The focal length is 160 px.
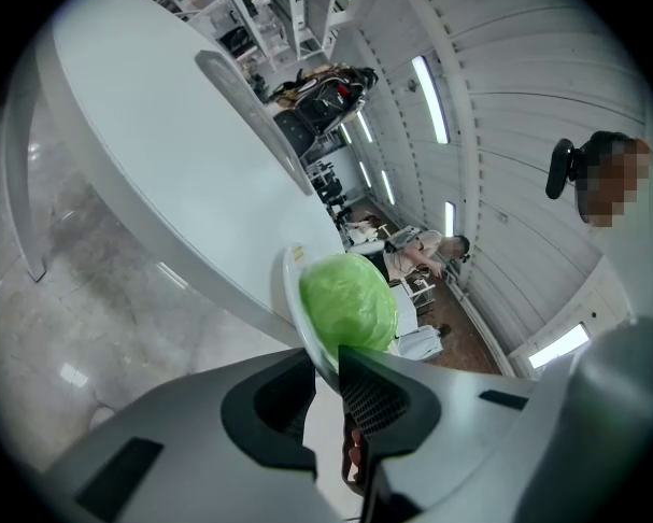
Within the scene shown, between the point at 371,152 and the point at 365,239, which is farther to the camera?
the point at 371,152

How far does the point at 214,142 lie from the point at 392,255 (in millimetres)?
1593

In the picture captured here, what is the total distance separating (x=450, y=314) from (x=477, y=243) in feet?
5.65

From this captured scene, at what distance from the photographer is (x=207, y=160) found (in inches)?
3.58

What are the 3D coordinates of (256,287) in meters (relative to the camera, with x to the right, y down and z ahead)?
(-0.043, 0.016, 0.095)

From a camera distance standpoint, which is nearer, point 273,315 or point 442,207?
point 273,315

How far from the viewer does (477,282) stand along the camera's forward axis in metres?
2.80

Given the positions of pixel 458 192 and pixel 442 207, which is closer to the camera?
pixel 458 192

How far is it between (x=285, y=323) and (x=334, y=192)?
5.46m

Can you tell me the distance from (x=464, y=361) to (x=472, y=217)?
2.80m

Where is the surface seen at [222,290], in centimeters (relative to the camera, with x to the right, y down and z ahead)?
(-5.7, 1.5, 8.0)

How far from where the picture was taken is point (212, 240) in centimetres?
7.6

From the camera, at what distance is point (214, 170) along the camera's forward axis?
96mm

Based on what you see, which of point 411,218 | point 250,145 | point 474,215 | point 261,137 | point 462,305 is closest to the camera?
point 250,145

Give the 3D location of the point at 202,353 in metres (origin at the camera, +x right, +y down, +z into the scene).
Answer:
(-0.577, 0.425, 0.588)

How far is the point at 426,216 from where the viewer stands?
409.2cm

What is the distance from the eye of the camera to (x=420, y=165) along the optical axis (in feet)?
10.32

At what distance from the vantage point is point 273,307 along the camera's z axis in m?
0.10

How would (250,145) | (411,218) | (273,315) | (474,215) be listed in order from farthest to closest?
(411,218), (474,215), (250,145), (273,315)

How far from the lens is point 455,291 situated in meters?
3.19

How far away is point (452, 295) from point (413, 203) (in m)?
2.85

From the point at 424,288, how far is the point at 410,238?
7.796ft

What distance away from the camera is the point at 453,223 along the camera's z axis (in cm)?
244.4
